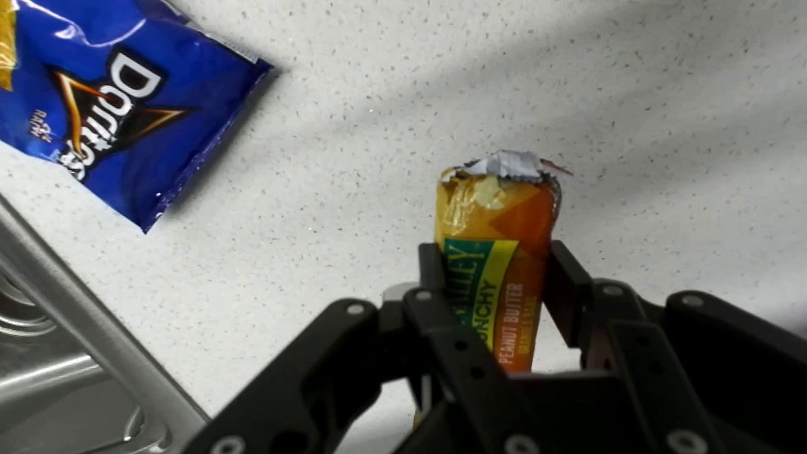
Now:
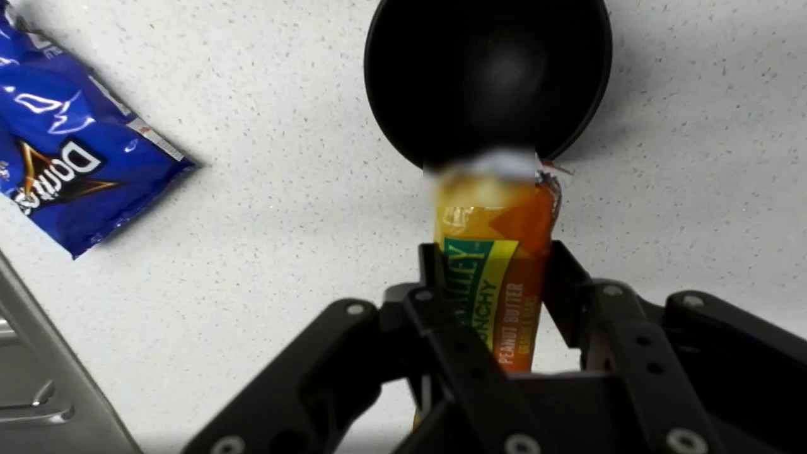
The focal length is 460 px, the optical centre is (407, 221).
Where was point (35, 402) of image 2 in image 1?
[126, 437]
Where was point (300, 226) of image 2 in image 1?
[409, 130]
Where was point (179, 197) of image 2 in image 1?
[256, 126]
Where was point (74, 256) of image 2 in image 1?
[144, 232]
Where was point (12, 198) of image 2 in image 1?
[60, 161]
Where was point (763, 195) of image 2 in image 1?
out of view
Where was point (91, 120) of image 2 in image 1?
[140, 20]
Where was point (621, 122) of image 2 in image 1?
out of view
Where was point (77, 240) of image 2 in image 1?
[145, 206]
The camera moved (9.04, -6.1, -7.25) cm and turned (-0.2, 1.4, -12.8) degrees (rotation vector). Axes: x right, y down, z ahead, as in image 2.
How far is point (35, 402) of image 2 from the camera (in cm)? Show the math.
In image 1: (126, 437)
Lens distortion: small
Without the rotation = (126, 437) rotated by (0.2, -1.4, 12.8) degrees = (69, 369)
Shift in x = 69 - 35 = 34 px
Pixels from centre = 69 - 407 = -338 px
Depth = (focal length · move right - pixels from centre · move ahead) / shift = (460 · 9.04 - (-338) · (-7.25)) / 34 = (4158.4 - 2450.5) / 34 = 1707.9 / 34 = 50.2 cm
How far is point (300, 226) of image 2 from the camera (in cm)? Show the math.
In image 1: (409, 130)
Lens distortion: small
Without the rotation = (409, 130) rotated by (0.2, -1.4, 12.8) degrees = (418, 130)
Shift in x = 418 - 300 = 118 px
Pixels from centre = 418 - 407 = 11 px
Depth = (focal length · move right - pixels from centre · move ahead) / shift = (460 · 9.04 - 11 · (-7.25)) / 118 = (4158.4 - (-79.75)) / 118 = 4238.15 / 118 = 35.9 cm
